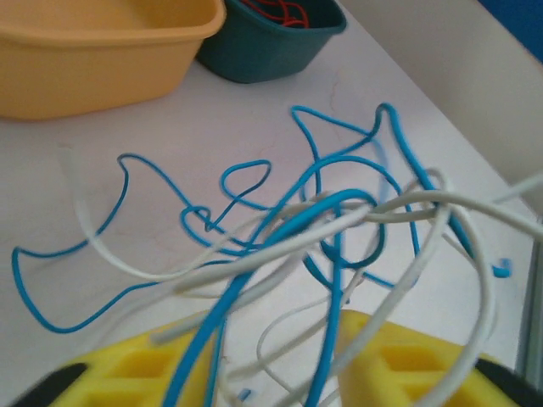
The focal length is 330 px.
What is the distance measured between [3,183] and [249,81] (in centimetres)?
19.7

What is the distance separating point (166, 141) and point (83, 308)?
113 mm

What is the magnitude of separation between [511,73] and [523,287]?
349 millimetres

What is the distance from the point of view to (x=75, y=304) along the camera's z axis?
14.3cm

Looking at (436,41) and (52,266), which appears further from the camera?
(436,41)

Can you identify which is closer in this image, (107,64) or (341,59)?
(107,64)

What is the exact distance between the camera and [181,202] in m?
0.197

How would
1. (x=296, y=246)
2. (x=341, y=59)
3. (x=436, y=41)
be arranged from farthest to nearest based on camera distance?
(x=436, y=41)
(x=341, y=59)
(x=296, y=246)

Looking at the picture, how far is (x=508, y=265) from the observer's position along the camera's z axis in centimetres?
37.0

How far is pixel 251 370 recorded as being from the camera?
0.541ft

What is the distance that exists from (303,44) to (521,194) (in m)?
0.507

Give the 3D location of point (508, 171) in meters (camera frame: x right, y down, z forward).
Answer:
(0.404, -0.053, 0.564)

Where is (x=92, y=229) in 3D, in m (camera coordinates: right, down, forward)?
(-0.088, 0.013, 0.163)

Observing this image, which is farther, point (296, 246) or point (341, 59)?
point (341, 59)

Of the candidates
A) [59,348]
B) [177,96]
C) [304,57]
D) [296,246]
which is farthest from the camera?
[304,57]

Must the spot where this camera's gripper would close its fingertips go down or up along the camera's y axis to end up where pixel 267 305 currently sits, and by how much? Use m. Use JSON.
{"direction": "down", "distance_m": 0.024}

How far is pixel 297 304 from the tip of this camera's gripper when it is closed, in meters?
0.112

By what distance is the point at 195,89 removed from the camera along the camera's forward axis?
257mm

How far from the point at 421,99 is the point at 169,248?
0.482m

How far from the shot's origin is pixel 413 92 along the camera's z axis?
515mm

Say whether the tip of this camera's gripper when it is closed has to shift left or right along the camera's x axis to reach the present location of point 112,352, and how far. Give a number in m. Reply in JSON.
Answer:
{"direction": "left", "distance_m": 0.034}

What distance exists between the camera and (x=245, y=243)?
0.194m

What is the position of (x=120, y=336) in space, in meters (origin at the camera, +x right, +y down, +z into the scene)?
(-0.066, 0.059, 0.146)

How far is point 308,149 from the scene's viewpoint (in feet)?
0.955

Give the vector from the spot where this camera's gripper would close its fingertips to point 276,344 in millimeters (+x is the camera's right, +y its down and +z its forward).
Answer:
(1, 42, 87)

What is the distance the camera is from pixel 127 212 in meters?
0.177

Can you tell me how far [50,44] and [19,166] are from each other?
0.065 m
